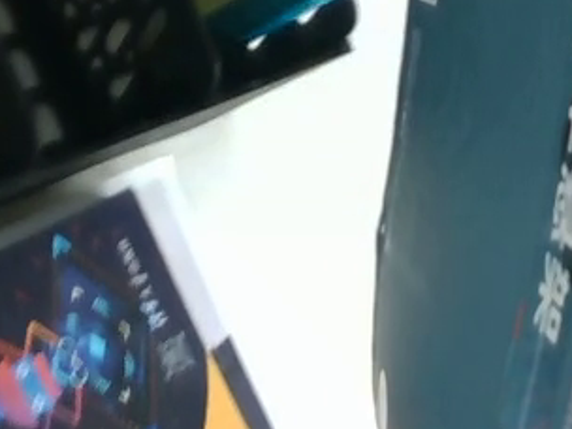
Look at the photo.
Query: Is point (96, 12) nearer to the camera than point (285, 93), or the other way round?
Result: Point (96, 12)
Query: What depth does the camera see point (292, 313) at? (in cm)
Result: ~57 centimetres
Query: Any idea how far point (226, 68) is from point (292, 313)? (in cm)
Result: ~15 centimetres
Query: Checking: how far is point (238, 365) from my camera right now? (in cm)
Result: ~45 centimetres
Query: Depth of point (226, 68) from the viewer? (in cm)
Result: ~47 centimetres
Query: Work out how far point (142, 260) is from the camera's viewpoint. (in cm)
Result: ~44 centimetres
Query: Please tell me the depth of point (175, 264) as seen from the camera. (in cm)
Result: ~45 centimetres
